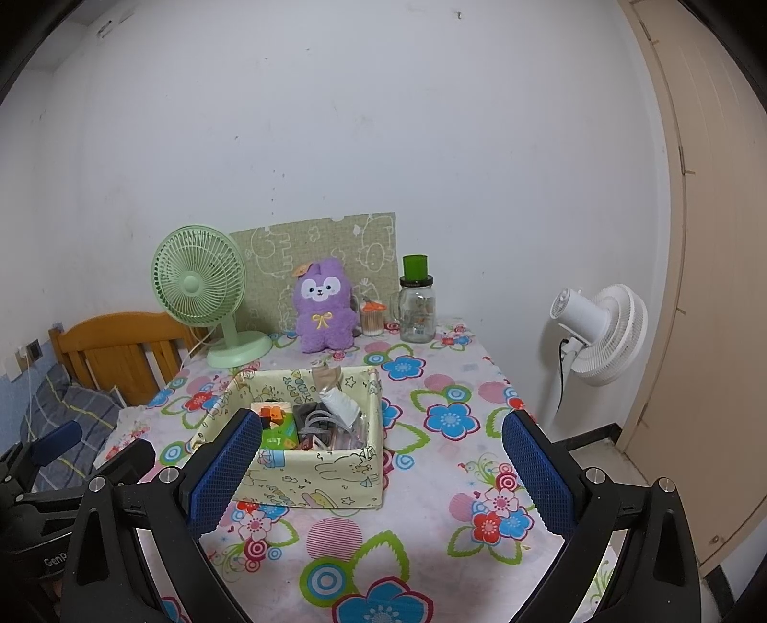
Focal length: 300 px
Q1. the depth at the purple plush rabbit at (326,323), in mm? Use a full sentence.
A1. The z-distance from the camera to the purple plush rabbit at (326,323) is 636 millimetres.

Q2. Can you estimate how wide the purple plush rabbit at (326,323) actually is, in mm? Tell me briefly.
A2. The purple plush rabbit at (326,323) is roughly 128 millimetres across.

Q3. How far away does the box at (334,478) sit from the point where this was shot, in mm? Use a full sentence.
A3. Relative to the camera, the box at (334,478) sits at a depth of 255 millimetres.

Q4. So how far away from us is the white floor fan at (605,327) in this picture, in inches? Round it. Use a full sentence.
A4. From the viewpoint of this photo, the white floor fan at (605,327) is 24 inches away.

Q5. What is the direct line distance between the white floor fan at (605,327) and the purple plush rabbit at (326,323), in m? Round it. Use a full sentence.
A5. Measured in 3D, the distance from the white floor fan at (605,327) to the purple plush rabbit at (326,323) is 0.70 metres.

